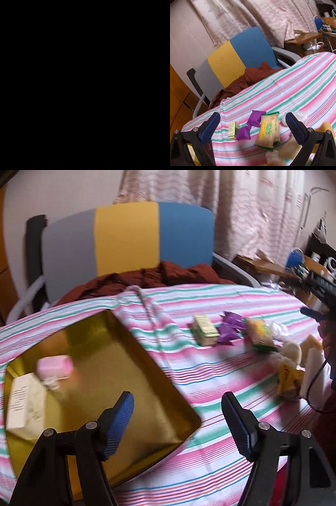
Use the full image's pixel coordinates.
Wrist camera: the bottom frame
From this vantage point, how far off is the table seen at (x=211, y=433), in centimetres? 18.8 centimetres
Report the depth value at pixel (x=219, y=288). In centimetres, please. 51.7 centimetres
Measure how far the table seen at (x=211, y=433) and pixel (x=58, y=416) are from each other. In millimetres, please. 243 millimetres
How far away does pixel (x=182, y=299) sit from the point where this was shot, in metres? 0.450 metres
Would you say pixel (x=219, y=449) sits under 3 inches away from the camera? no
